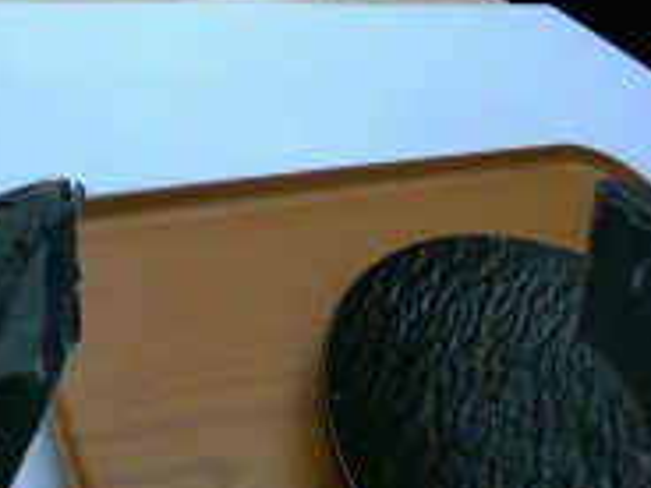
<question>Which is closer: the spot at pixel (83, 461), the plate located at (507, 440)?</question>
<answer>the spot at pixel (83, 461)</answer>
